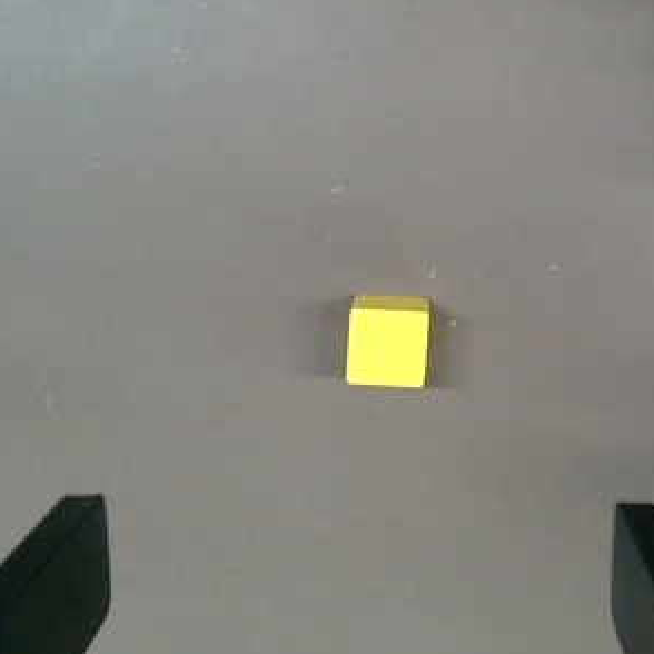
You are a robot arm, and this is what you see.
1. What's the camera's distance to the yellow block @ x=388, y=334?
53.9 cm.
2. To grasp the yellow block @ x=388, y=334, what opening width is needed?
4.9 cm.
